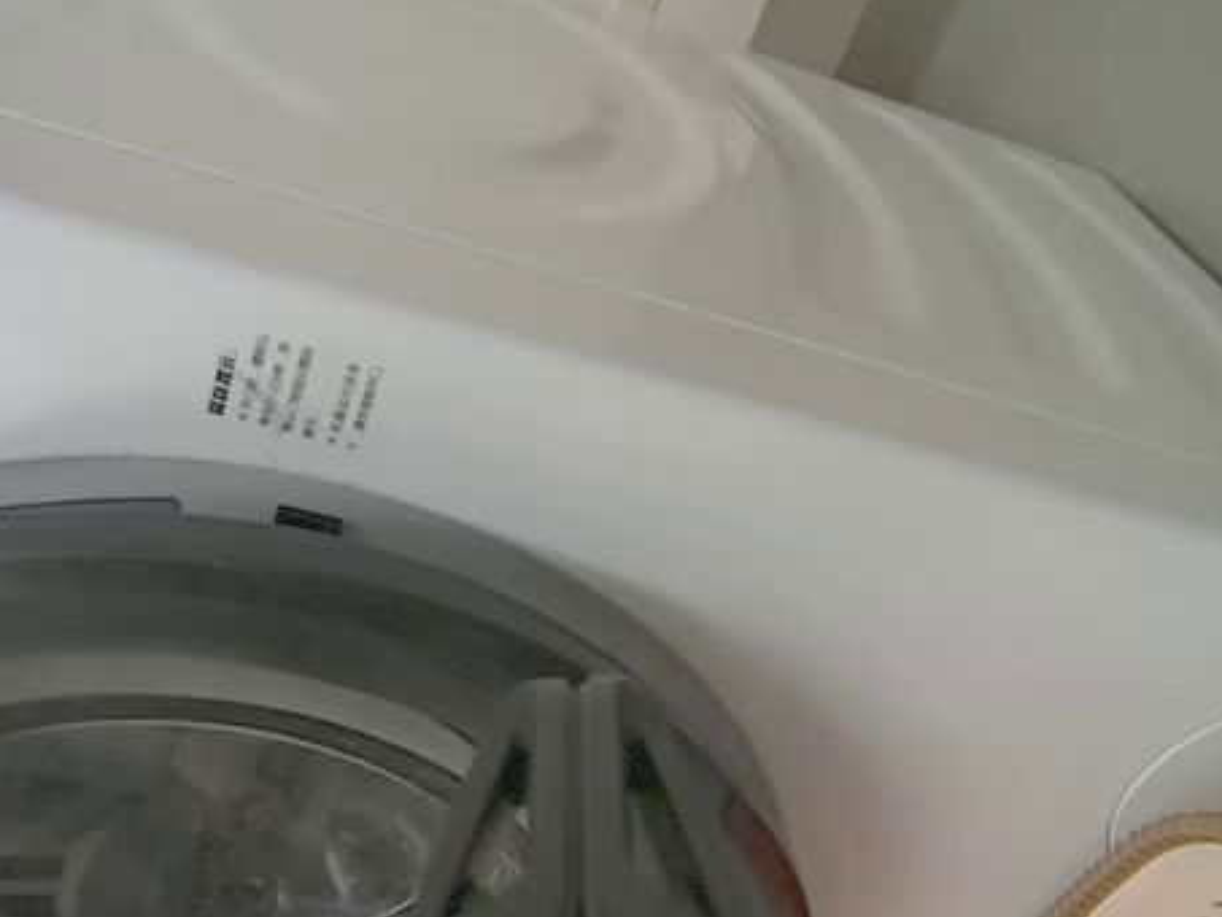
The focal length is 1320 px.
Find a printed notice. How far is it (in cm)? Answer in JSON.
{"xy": [289, 389], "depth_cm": 39.3}
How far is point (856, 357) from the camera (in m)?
0.452
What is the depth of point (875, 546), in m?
0.433
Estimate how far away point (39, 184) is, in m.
0.373
